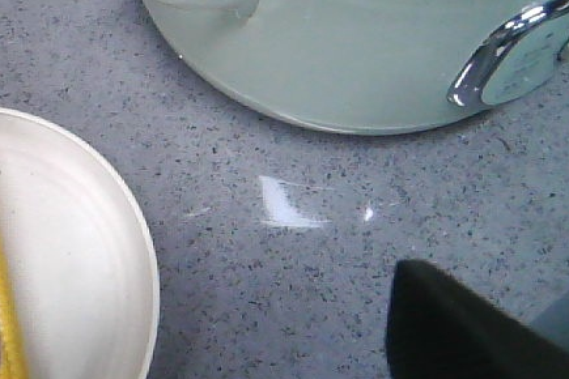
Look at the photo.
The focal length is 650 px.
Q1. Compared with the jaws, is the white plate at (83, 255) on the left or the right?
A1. Left.

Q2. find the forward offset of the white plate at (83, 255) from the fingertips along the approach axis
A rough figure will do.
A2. About 17 cm.

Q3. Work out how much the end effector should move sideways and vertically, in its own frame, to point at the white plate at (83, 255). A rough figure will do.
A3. 5 cm left; 9 cm down.

